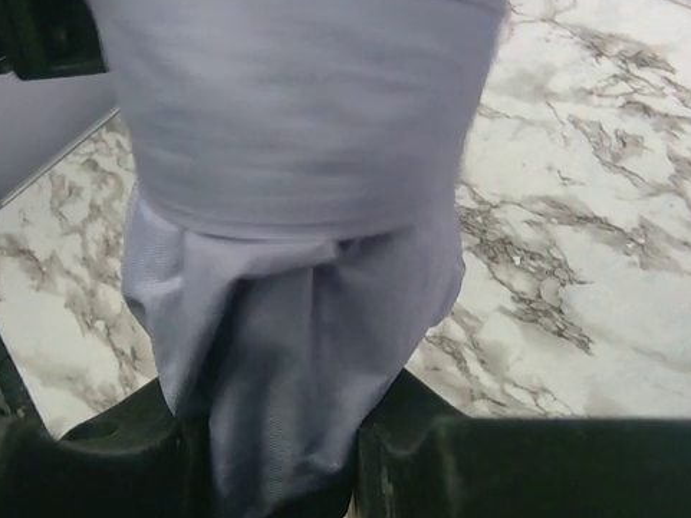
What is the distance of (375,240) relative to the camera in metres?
0.08

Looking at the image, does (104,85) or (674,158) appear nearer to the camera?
(674,158)

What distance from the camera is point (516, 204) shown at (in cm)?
49.2

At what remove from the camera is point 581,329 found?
0.43 m

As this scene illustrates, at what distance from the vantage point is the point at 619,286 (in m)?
0.44

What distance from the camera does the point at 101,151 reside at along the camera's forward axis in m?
0.64

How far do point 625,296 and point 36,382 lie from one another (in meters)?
0.52

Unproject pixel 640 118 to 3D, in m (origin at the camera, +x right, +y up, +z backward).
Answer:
(0.259, 0.124, -0.502)

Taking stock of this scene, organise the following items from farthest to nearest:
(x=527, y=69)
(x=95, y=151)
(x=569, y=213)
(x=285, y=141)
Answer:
(x=95, y=151), (x=527, y=69), (x=569, y=213), (x=285, y=141)

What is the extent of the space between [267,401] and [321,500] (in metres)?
0.02

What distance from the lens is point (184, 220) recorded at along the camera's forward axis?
0.07m

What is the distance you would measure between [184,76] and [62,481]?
0.150 ft

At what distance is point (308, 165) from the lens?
0.07m

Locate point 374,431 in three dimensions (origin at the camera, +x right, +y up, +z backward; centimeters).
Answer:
(0.4, -2.3, -7.5)

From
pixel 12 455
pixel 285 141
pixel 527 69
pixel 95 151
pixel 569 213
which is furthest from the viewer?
pixel 95 151

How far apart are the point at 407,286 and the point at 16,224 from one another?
0.66 meters

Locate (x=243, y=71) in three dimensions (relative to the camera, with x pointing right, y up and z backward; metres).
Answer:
(-0.012, 0.022, -0.066)

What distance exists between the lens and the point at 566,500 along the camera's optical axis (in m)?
0.03

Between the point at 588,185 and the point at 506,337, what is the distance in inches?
6.02

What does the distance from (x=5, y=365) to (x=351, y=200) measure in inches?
23.04

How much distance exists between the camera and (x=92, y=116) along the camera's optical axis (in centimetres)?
69.5

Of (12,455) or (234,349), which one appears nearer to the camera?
(12,455)

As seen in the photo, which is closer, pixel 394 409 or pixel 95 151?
pixel 394 409
